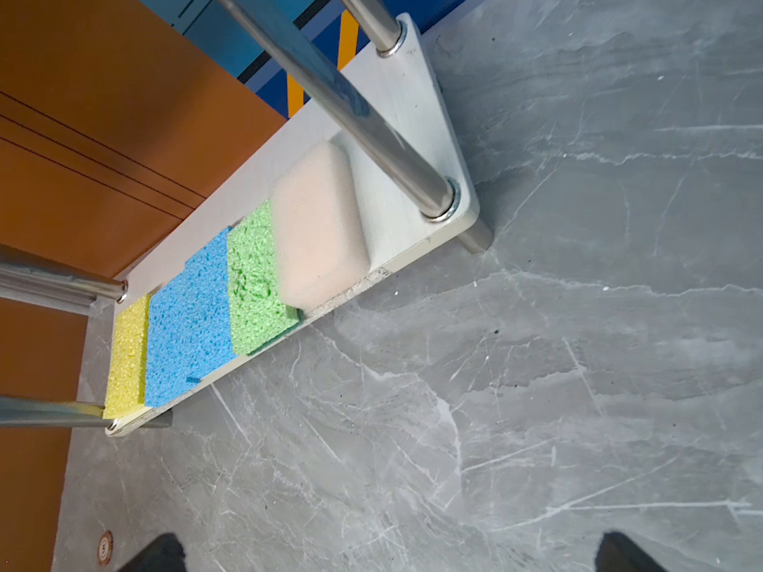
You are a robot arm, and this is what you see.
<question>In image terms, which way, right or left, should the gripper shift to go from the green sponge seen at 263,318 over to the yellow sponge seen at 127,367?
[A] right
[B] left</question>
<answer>B</answer>
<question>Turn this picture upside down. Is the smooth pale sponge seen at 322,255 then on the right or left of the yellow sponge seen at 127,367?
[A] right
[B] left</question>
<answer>B</answer>
